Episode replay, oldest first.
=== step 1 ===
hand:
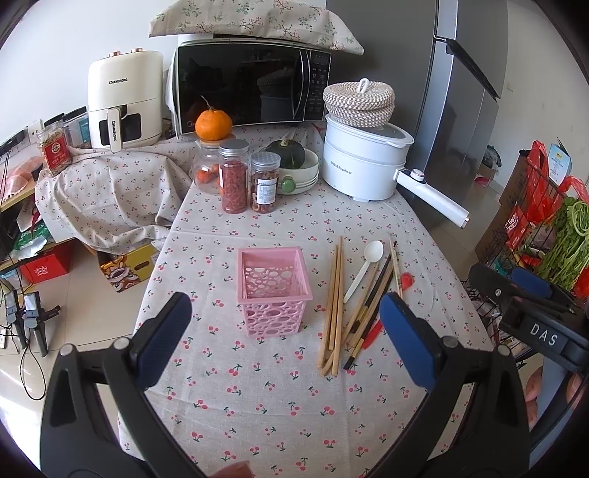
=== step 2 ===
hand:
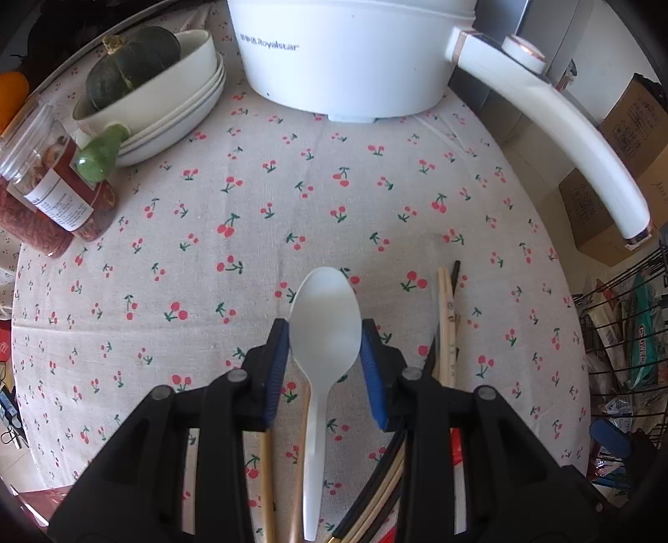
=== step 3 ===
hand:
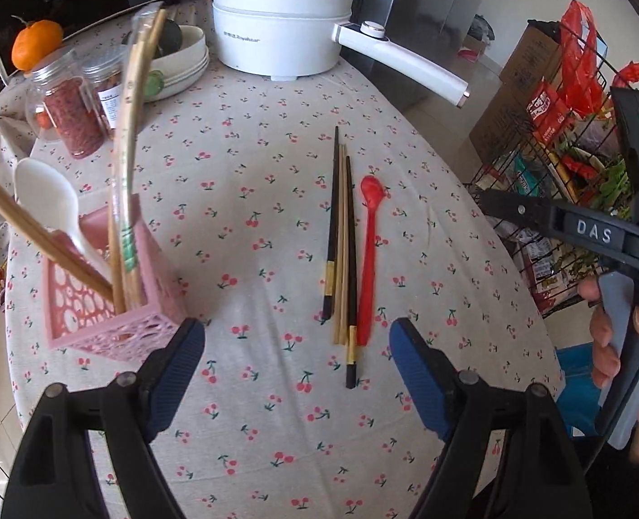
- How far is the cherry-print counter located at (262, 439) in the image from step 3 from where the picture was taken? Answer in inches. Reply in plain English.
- 7.0 inches.
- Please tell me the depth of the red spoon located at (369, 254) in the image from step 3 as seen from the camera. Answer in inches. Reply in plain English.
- About 10.3 inches.
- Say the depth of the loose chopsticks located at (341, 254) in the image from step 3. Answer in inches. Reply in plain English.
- The depth is 10.0 inches.
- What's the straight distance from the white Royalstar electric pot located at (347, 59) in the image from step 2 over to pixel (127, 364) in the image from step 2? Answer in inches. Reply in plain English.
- I get 10.0 inches.
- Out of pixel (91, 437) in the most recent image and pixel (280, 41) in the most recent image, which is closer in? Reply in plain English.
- It's pixel (91, 437) in the most recent image.
